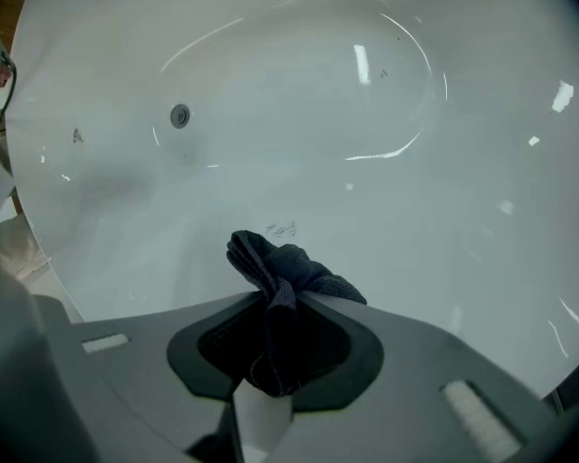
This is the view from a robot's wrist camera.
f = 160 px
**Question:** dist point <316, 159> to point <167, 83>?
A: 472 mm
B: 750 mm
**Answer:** A

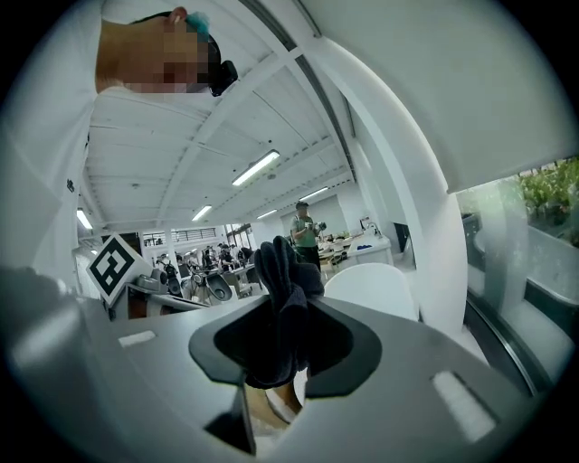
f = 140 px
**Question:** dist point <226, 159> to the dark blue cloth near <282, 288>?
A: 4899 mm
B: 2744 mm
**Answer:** B

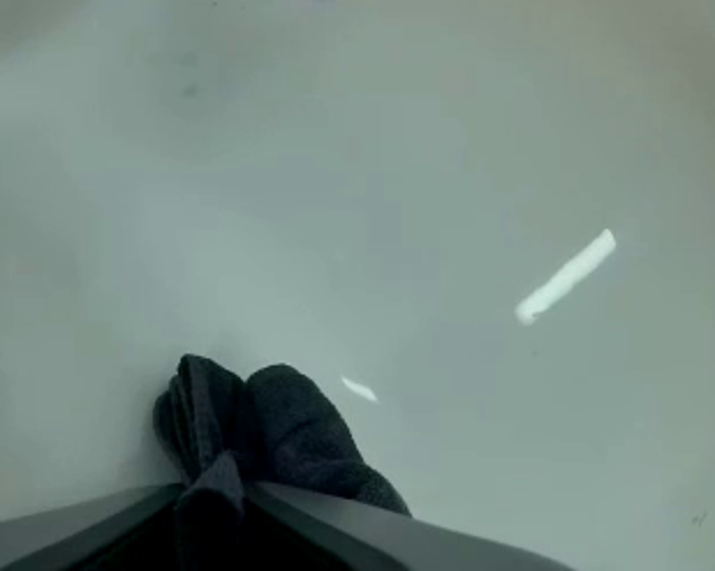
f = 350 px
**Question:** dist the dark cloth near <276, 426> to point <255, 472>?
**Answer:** 18 mm

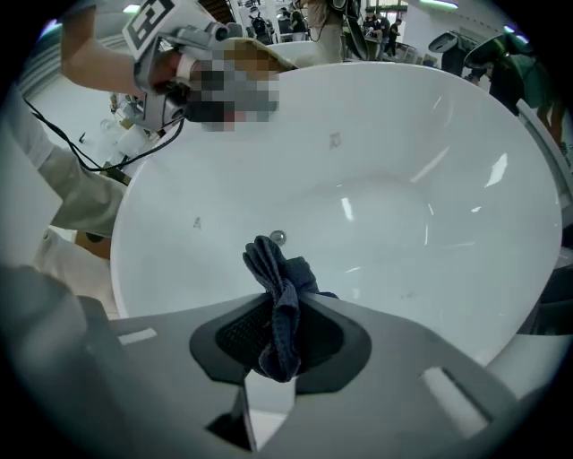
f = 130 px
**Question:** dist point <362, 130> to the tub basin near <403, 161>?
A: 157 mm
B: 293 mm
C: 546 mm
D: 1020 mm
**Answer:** B

